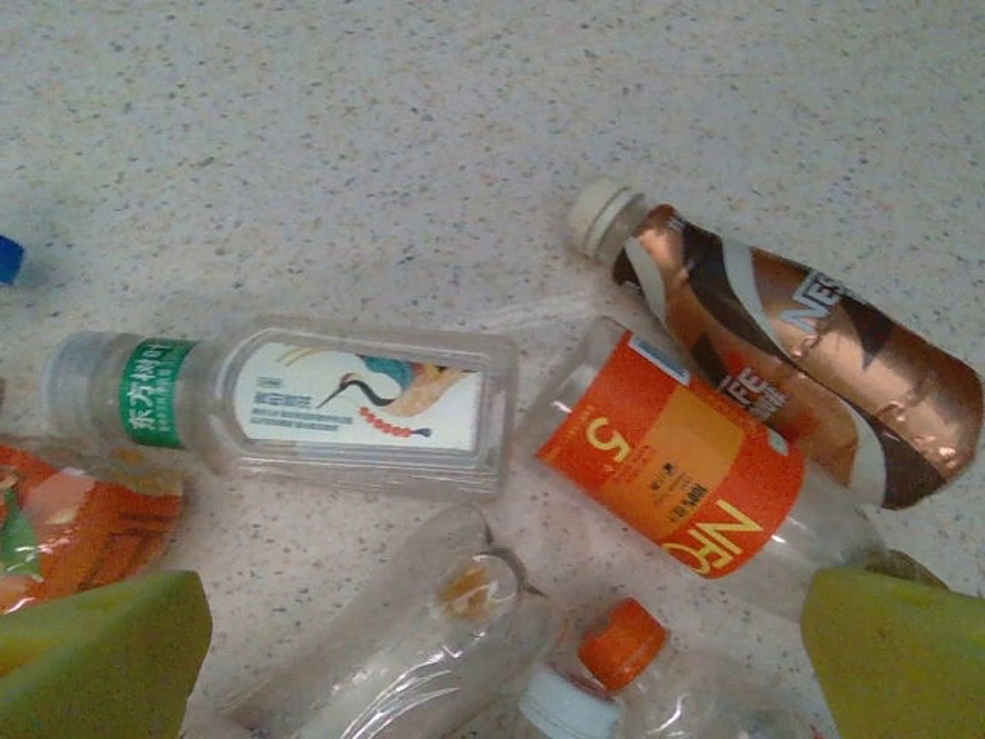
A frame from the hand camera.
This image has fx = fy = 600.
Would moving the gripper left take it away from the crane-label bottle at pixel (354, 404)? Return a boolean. false
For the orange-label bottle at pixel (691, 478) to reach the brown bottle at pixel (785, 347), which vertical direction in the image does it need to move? up
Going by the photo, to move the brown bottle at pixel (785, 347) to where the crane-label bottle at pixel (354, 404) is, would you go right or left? left
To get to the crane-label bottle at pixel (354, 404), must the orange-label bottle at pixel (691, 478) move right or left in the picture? left
